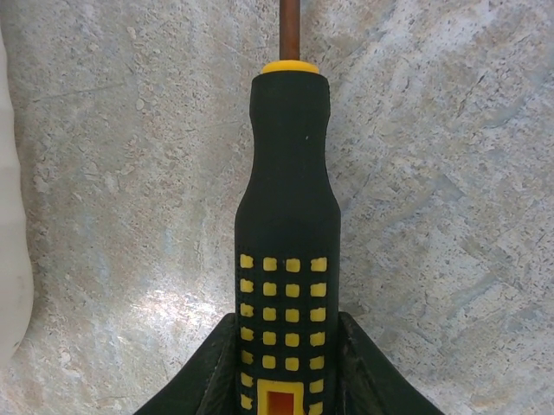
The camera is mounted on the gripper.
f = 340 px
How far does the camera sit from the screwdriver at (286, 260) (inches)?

Depth: 2.9 inches.

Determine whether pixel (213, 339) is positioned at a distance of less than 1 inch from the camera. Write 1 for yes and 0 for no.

0

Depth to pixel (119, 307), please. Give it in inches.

Looks like 4.3 inches.

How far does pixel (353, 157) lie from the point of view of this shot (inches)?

3.6 inches or so.

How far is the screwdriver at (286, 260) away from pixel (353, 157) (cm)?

Best guess: 3.6 centimeters.

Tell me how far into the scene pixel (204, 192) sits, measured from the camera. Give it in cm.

Somewhere near 9.8 centimeters.

